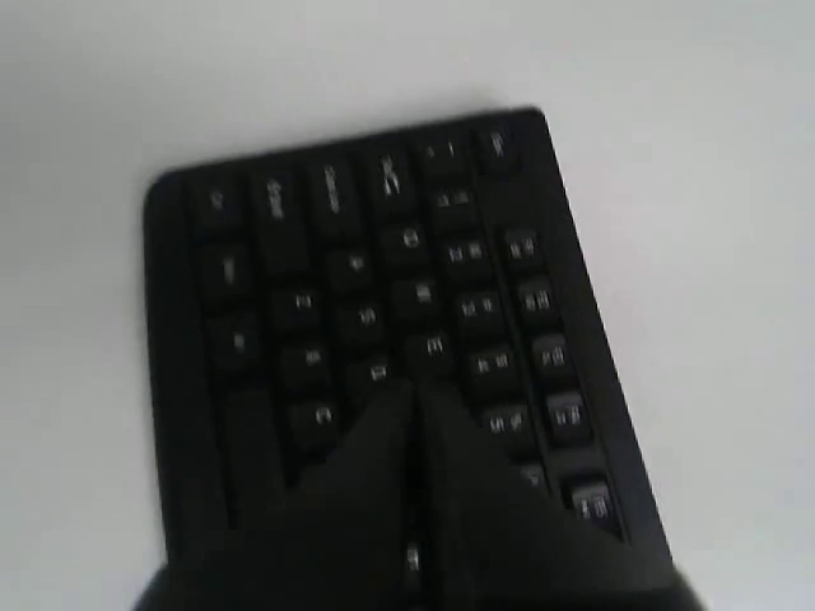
Where is the keyboard @ 321,273 left-right relative to the gripper fingers, and how far?
1. 2.8 cm right
2. 2.8 cm left
=> 2. 2.8 cm left
Given the gripper's current pointing direction, how far ahead of the fingertips is the keyboard @ 321,273?
1. 16.1 cm
2. 8.9 cm
=> 2. 8.9 cm
